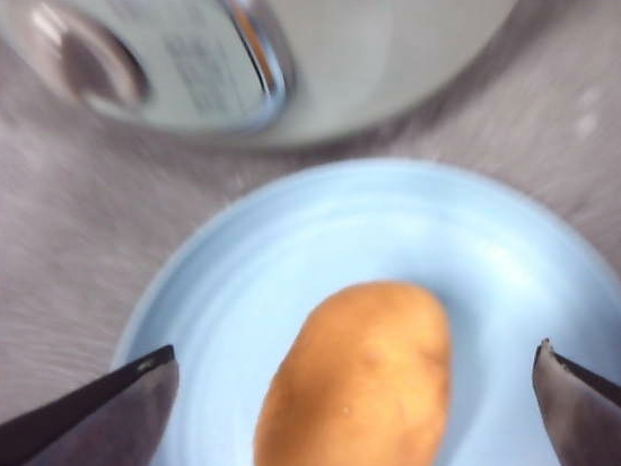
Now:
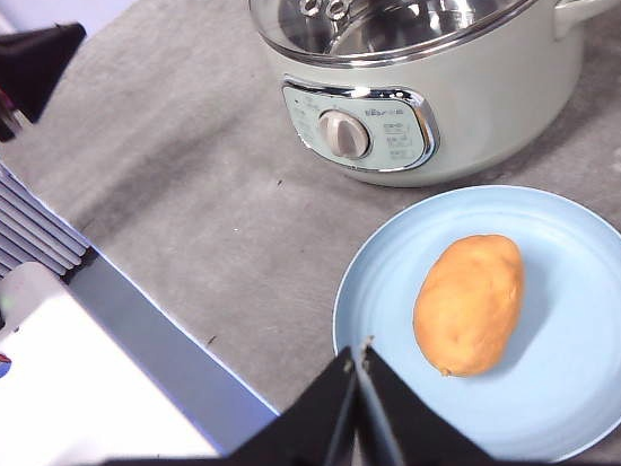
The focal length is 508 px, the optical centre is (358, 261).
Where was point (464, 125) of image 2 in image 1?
[343, 51]
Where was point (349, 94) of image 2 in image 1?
out of view
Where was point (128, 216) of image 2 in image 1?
out of view
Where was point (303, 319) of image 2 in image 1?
hidden
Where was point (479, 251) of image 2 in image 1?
[377, 335]
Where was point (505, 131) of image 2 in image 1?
[418, 61]
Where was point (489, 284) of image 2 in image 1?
[399, 418]
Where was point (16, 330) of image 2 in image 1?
out of view
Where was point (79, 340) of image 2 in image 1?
out of view
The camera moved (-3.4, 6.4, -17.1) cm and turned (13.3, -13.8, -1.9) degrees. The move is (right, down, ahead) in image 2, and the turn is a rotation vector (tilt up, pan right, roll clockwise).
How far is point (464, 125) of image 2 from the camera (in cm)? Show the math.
Match in image 1: (343, 51)
Lens distortion: small
Without the rotation = (343, 51) rotated by (-13.3, 13.8, 1.9) degrees = (469, 178)
Parallax in y = 178 - 125 = 53 px
Pixels from centre = 178 - 261 = -83 px
Depth = (focal length * move down - pixels from centre * move ahead) / parallax = (508 * 6.4 - (-83) * (-17.1)) / 53 = (3251.2 - 1419.3) / 53 = 1831.9 / 53 = 34.6 cm
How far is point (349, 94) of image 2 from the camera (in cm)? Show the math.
Match in image 1: out of view, so can't triangulate
Estimated depth: about 33.6 cm
